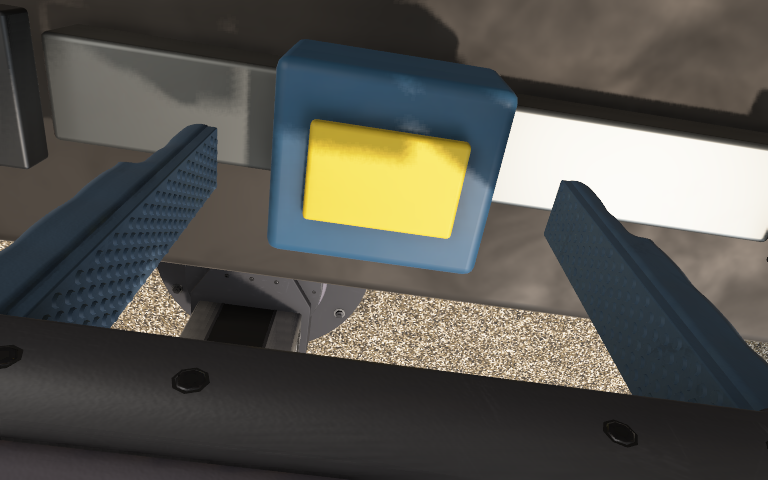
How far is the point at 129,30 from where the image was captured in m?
0.265

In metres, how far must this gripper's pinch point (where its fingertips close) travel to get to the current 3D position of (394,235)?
0.026

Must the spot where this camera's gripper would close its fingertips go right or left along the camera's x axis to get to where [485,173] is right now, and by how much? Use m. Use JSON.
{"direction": "right", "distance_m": 0.038}

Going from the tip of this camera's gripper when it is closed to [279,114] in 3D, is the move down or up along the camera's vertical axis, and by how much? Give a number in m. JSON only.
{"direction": "up", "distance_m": 0.025}

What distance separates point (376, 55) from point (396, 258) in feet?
0.275

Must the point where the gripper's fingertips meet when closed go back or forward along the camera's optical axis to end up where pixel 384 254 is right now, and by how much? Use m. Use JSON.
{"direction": "forward", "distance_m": 0.021}

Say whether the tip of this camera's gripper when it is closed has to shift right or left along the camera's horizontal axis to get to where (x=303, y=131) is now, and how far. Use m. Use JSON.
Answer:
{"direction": "left", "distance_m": 0.032}

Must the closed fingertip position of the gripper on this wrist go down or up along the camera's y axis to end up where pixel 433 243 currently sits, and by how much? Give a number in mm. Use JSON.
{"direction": "down", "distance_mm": 23}

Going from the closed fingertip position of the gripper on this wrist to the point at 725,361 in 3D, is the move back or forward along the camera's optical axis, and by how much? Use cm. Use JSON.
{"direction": "back", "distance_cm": 9.5}

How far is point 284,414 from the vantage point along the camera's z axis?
6.8 centimetres

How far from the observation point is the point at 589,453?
7.1cm

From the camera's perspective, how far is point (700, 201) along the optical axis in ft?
0.882

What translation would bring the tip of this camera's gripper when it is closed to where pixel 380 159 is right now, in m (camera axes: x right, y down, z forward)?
(-0.003, -0.008, -0.005)

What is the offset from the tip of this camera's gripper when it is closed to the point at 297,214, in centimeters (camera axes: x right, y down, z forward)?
(-3.6, 1.1, 1.3)

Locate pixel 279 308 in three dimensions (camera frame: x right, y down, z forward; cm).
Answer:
(-21.7, 14.2, 112.4)

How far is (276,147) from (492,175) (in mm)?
84

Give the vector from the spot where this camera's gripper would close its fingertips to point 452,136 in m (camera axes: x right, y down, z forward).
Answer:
(0.024, -0.017, -0.003)

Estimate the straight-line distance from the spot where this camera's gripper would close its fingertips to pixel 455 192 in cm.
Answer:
2.6

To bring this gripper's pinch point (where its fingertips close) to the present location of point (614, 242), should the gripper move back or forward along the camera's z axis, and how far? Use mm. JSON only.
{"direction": "back", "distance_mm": 47}

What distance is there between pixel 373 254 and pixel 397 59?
80mm
